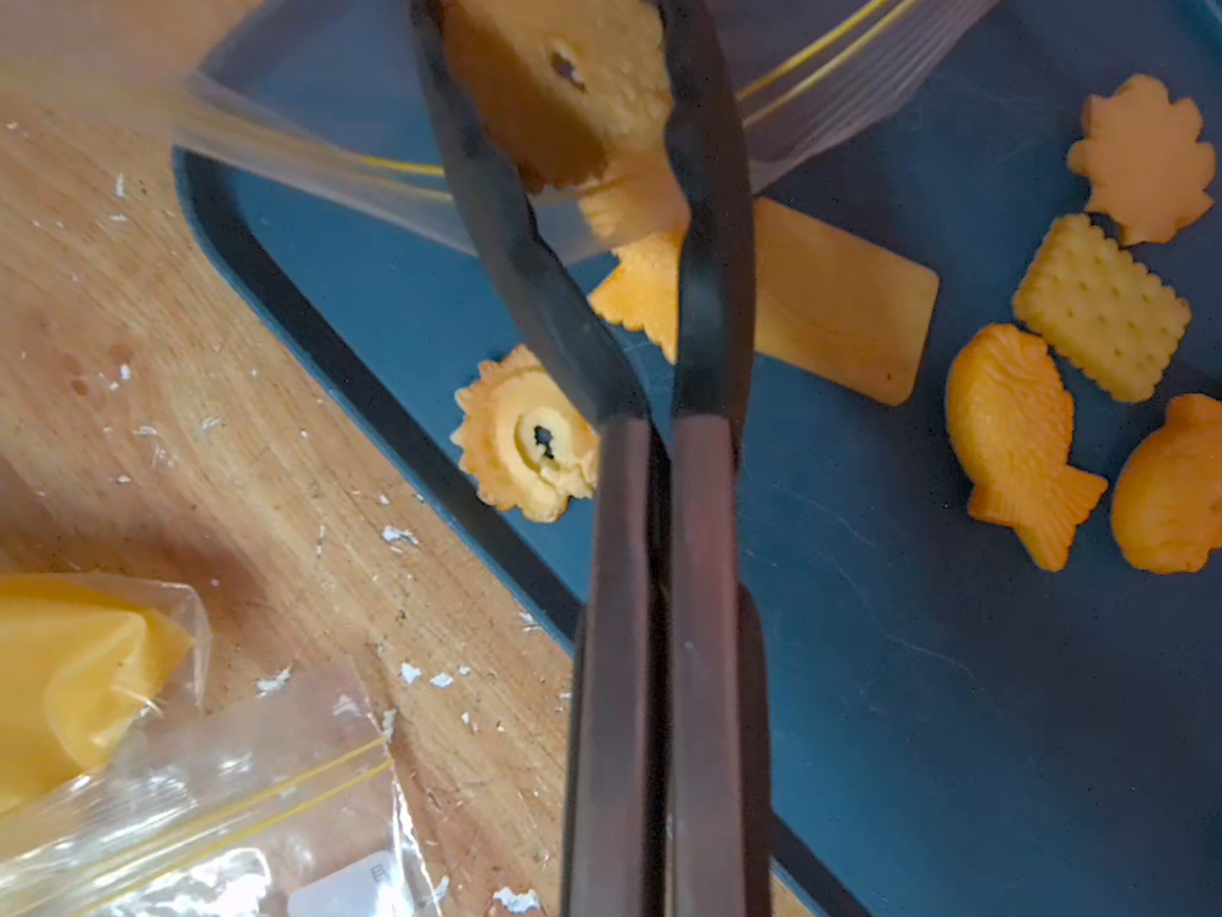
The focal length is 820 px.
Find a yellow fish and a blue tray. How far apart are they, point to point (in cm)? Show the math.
Yellow fish: at (1005, 392), depth ≈ 21.5 cm
Blue tray: at (1047, 748), depth ≈ 23.8 cm
Gap across the image ≈ 9.5 cm
Depth gap = 23.8 - 21.5 = 2.3 cm
Distance = sqrt(gap across the image^2 + depth gap^2) = sqrt(9.5^2 + 2.3^2) = 9.8 cm
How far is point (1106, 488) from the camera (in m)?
0.232
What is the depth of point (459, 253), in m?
0.208
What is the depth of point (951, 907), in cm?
23.4
